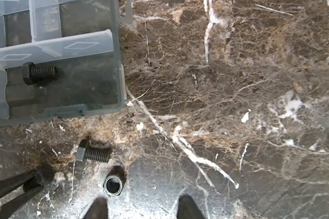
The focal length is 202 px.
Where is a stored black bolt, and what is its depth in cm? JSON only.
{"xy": [40, 73], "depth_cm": 22.6}
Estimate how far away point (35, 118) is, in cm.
18.7
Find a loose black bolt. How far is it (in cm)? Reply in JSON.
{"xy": [94, 154], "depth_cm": 21.6}
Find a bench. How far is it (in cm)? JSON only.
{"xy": [291, 45], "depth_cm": 21.5}
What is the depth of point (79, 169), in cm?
23.0
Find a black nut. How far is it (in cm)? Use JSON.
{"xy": [113, 184], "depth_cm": 21.8}
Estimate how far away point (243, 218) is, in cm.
20.7
